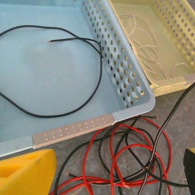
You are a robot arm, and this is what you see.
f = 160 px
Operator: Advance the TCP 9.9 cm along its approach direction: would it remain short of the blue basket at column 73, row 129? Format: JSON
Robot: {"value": false}
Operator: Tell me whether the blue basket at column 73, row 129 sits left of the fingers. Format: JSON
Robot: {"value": true}
